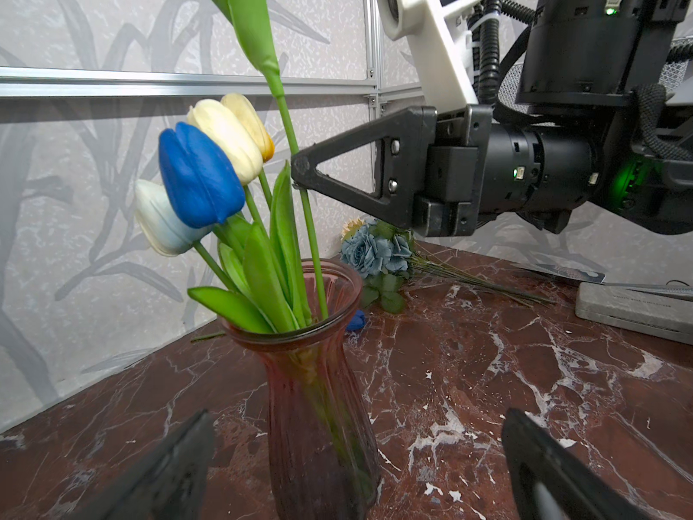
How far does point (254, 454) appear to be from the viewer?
1.104ft

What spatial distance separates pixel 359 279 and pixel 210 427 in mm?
129

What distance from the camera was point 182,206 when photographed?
0.13m

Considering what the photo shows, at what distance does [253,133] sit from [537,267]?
23.73 inches

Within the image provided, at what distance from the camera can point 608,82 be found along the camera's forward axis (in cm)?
16.5

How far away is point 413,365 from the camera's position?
42.6cm

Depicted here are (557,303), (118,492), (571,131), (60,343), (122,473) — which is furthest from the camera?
(557,303)

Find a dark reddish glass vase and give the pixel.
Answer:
(317, 405)

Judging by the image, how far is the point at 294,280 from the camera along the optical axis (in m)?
0.22

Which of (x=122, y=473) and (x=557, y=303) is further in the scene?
(x=557, y=303)

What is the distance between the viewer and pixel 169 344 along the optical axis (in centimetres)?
53.0

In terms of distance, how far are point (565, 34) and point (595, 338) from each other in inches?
17.22

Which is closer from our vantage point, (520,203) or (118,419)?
(520,203)

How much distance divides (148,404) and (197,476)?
0.42 metres

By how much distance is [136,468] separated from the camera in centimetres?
7.2

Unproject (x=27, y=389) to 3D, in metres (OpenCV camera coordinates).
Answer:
(-0.465, 0.177, 0.444)

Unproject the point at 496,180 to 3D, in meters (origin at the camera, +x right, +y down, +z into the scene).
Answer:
(0.094, -0.047, 0.179)

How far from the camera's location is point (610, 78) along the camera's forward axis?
164mm
